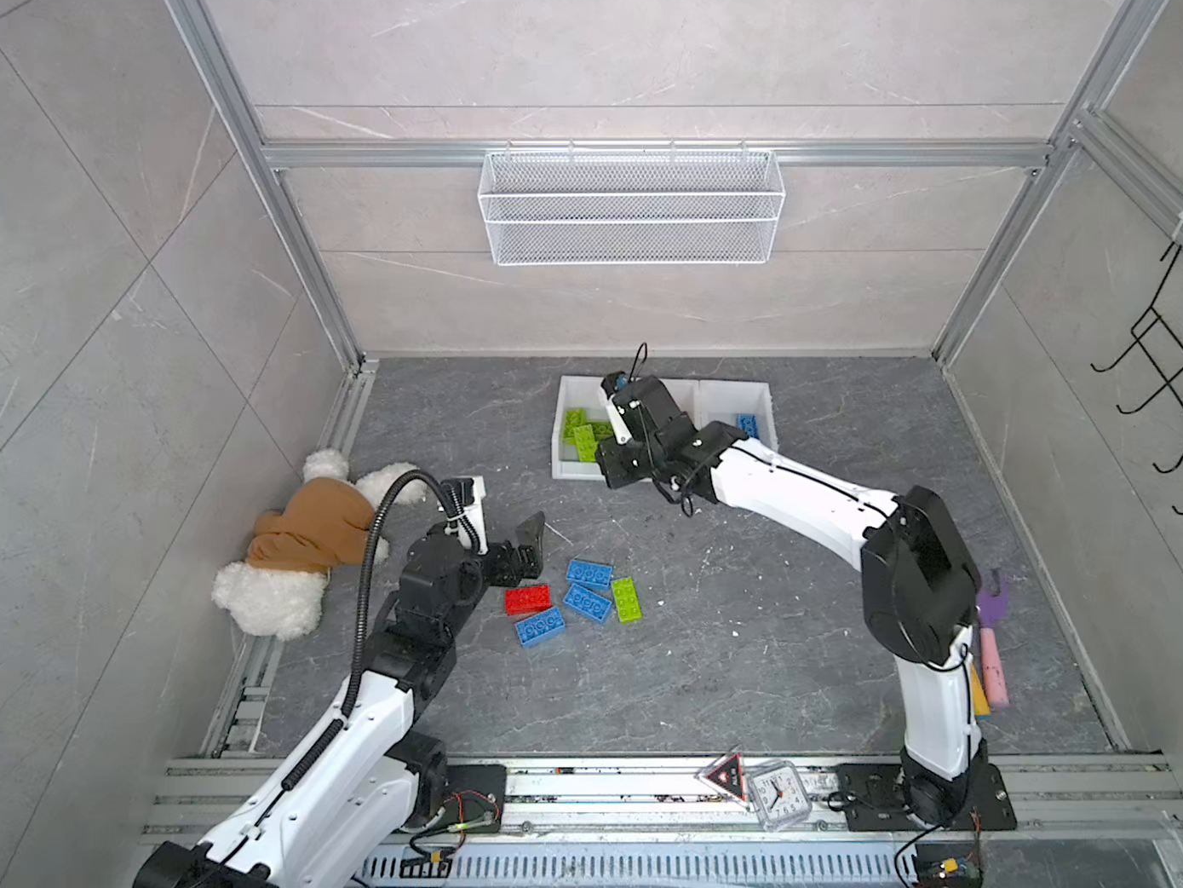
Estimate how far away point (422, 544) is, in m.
0.64
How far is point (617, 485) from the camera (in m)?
0.82
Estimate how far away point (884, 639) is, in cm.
55.0
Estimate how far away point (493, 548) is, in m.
0.73
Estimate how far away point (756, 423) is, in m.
1.10
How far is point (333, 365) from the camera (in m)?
1.22
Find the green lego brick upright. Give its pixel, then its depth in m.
(628, 602), 0.904 m
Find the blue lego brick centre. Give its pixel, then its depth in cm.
(582, 601), 89.2 cm
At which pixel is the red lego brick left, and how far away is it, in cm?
(519, 600), 89.3 cm
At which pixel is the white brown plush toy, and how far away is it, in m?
(316, 535), 0.887 m
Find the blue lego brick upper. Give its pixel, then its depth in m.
(600, 576), 0.918 m
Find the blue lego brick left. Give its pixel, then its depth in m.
(531, 631), 0.872 m
